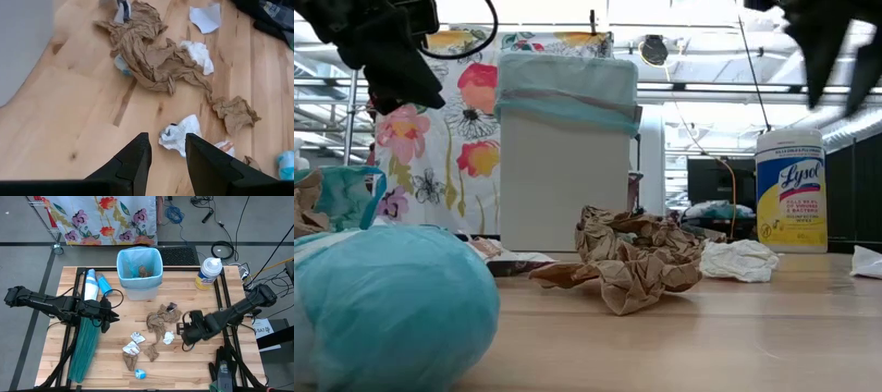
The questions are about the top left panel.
In the wrist camera view, aligning the jaws with the white scrap @ (x=205, y=18) takes a move of 12 cm to the right and 10 cm up.
Right now, the smaller brown scrap @ (x=235, y=113) is 27 cm from the gripper tips.
The distance between the lens and the blue wrapper @ (x=290, y=164) is 31 cm.
In the wrist camera view, aligning the jaws with the blue wrapper @ (x=290, y=164) takes a move of 21 cm to the right and 13 cm down.
